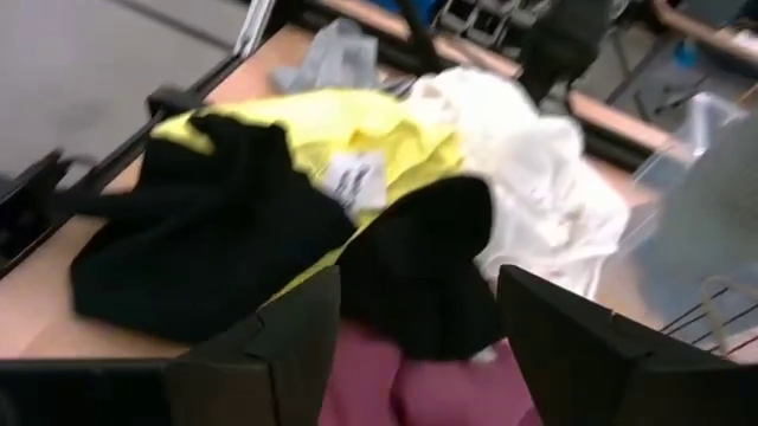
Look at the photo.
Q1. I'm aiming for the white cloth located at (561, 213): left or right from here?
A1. right

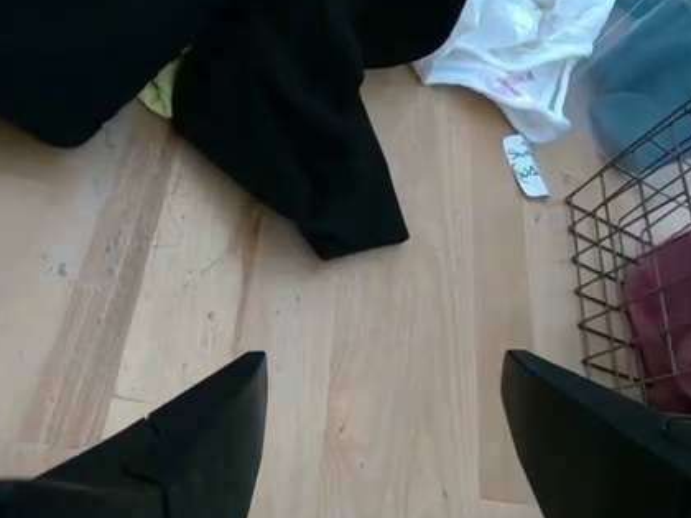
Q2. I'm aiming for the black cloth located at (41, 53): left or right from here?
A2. left

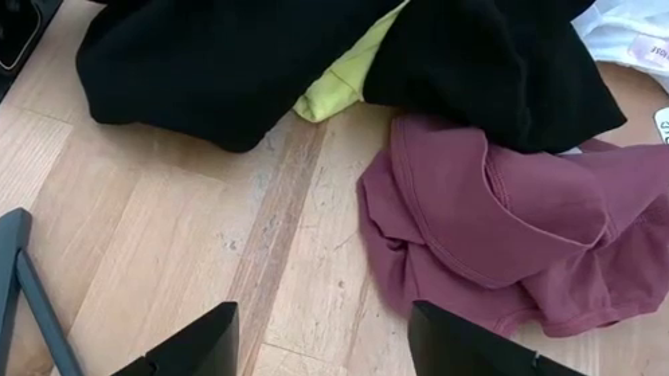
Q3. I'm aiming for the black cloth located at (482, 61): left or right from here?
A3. right

